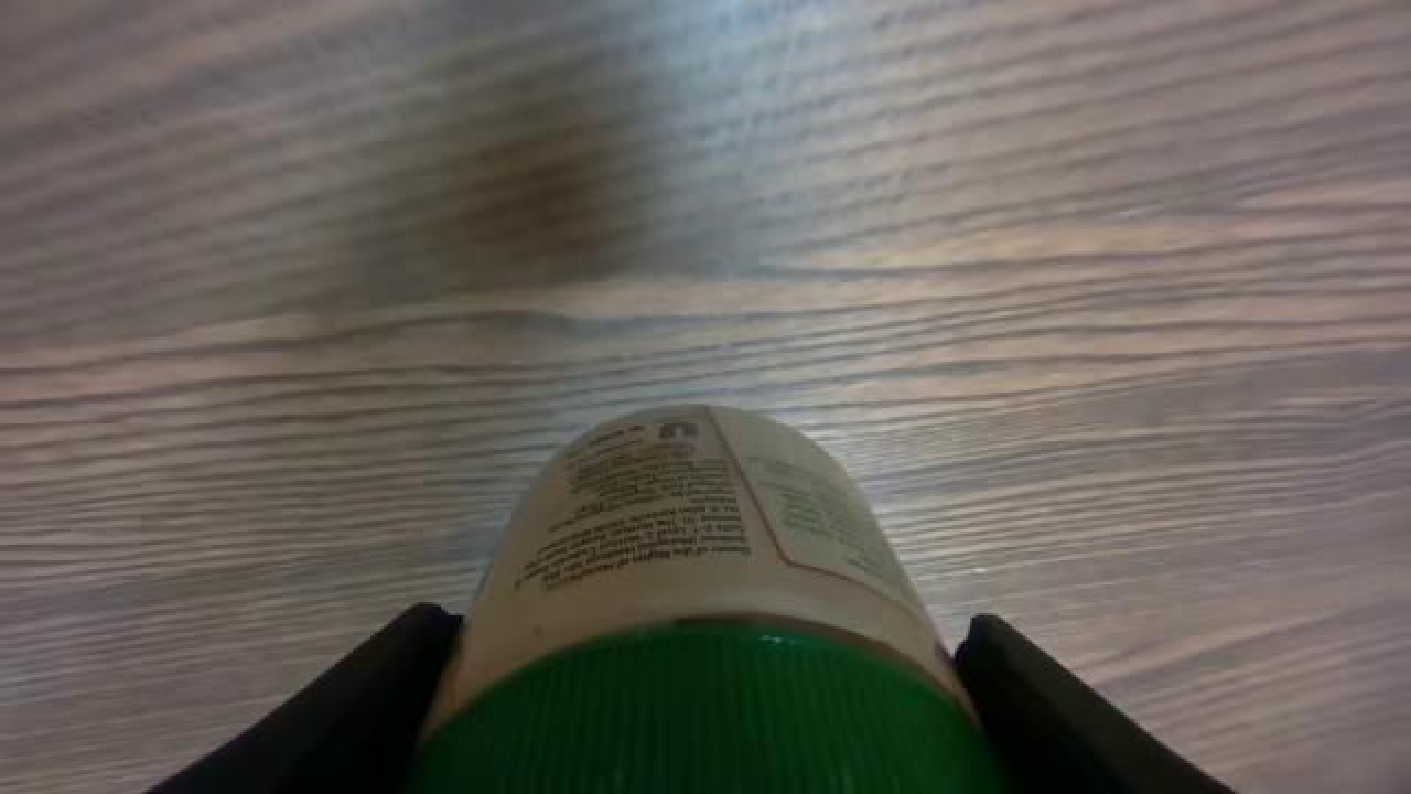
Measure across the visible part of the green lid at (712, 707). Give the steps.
Real size ≈ 5.0 cm
Opposite edges: (463, 709), (957, 706)
Size in the image = √((957 − 463)² + (709 − 706)²) = 494 px
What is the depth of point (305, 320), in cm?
19.1
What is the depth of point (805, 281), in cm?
20.2
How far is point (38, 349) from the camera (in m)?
0.187
